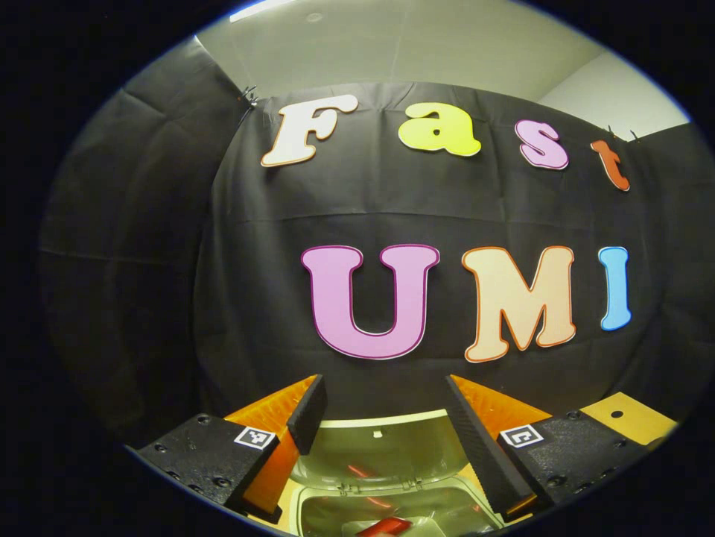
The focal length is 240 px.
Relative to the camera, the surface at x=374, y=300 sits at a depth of fifty-four centimetres.
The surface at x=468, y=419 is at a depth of eight centimetres.
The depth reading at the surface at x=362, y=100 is fifty-eight centimetres.
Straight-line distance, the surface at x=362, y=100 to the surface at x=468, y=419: eighty-five centimetres.
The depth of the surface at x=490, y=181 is fifty-one centimetres.
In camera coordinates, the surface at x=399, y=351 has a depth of fifty-three centimetres.
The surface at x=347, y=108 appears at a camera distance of fifty-eight centimetres.
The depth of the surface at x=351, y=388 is fifty-six centimetres.
